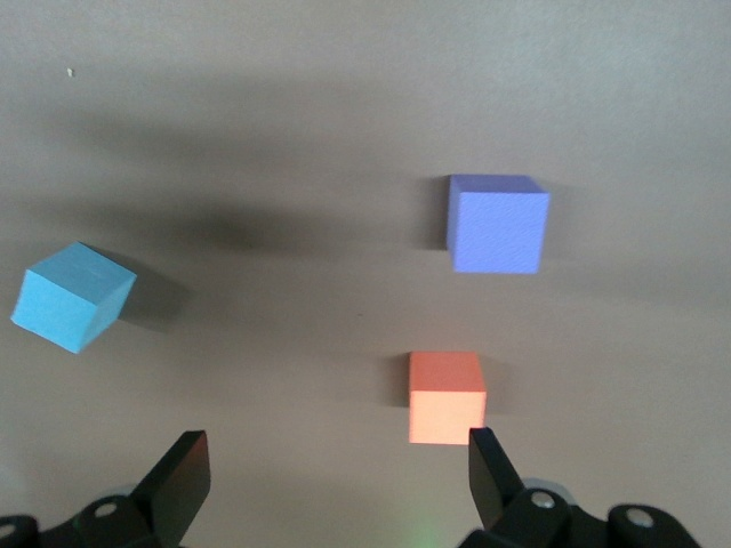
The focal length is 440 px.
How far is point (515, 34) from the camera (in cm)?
30.9
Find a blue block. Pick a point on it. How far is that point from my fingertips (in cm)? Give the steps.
Where the fingertips would meet: at (339, 436), depth ≈ 16.4 cm
Blue block: at (72, 295), depth ≈ 35.3 cm
Ahead = object depth - fingertip depth = 35.3 - 16.4 = 18.9 cm
Right of the fingertips ≈ -22.7 cm
Down from the fingertips ≈ -4.4 cm
Straight-line distance = sqrt(ahead^2 + right^2 + down^2) = sqrt(18.9^2 + (-22.7)^2 + (-4.4)^2) = 29.9 cm
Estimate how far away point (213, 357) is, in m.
0.45
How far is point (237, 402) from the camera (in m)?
0.47
